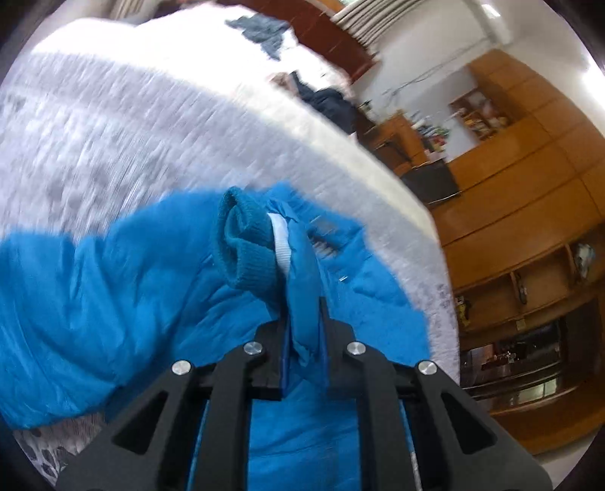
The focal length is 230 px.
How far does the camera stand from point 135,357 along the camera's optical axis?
11.5 centimetres

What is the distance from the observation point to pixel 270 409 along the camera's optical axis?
7.03 inches

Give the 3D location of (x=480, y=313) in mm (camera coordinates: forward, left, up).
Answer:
(1332, -1335, -536)

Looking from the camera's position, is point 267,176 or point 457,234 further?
point 457,234

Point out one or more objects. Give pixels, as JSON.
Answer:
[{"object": "knit cuff", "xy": [246, 246]}]

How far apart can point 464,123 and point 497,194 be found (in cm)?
141.3

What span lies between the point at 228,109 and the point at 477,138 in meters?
2.748

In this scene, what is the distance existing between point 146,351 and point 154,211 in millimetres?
120

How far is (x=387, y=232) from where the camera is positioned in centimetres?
50.7

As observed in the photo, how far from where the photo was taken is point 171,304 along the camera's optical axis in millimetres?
159

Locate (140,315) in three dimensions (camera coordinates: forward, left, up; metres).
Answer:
(0.135, 0.127, -0.054)

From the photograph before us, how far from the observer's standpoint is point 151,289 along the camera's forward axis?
0.152 meters

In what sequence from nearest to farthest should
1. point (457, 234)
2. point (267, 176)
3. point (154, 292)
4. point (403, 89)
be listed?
point (154, 292), point (267, 176), point (457, 234), point (403, 89)

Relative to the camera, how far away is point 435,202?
164.9cm

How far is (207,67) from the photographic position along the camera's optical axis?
0.343m

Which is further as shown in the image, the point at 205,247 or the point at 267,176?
the point at 267,176

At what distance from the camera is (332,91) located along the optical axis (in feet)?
2.149

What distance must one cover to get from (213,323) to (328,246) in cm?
20.0
